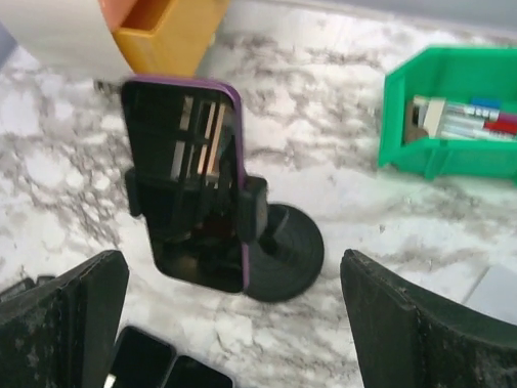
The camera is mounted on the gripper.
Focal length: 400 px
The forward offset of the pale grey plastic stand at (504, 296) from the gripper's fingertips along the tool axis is 9.8 centimetres.
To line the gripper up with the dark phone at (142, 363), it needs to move 10.5 centimetres to the left.
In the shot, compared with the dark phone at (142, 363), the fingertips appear higher.
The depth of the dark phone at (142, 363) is 42.6 centimetres.
